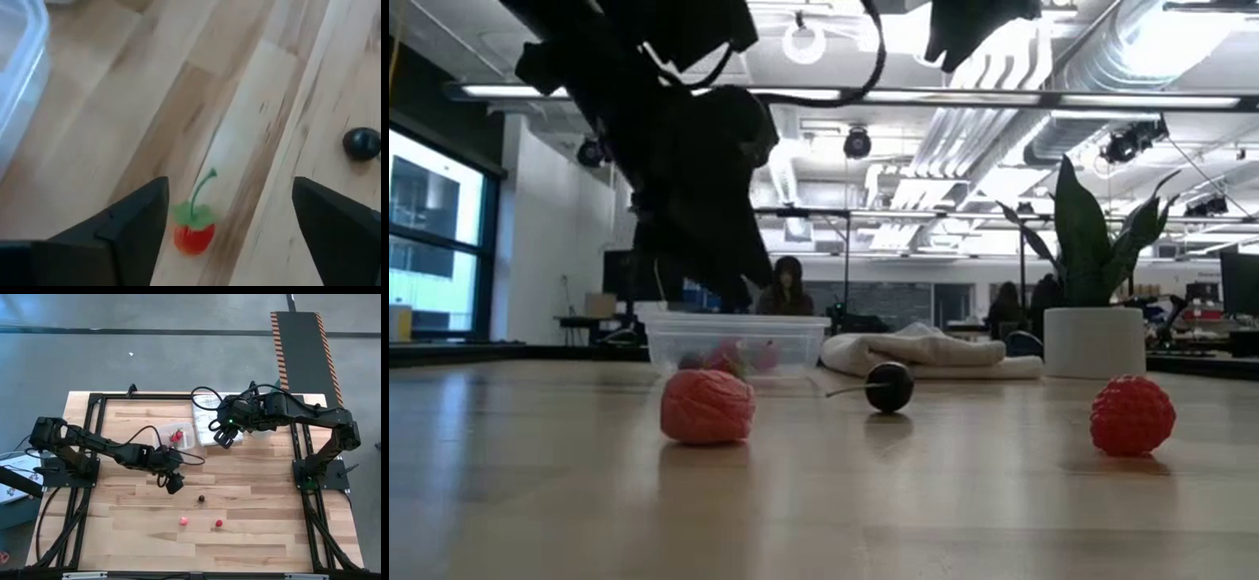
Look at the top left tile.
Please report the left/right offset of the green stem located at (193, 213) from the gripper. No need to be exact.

2 centimeters left.

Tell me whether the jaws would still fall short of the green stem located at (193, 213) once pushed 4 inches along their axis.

No.

